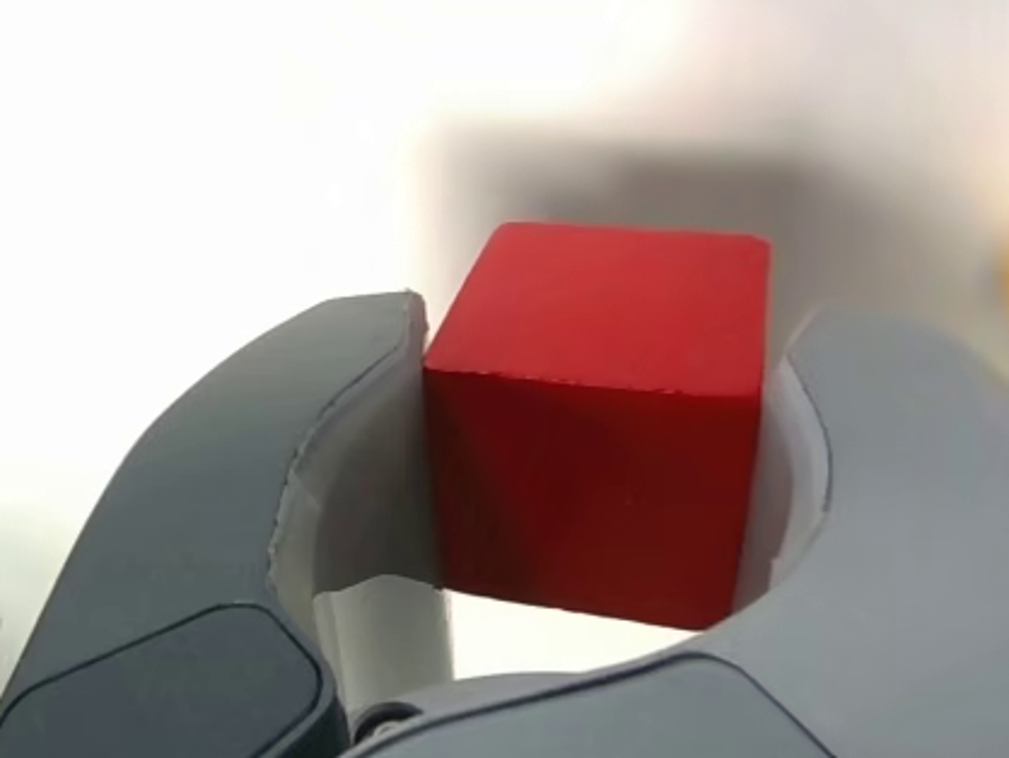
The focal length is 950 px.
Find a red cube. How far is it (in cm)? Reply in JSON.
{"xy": [595, 358], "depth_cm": 10.8}
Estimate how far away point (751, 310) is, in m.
0.115
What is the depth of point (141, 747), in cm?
6.5
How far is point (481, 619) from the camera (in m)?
0.277
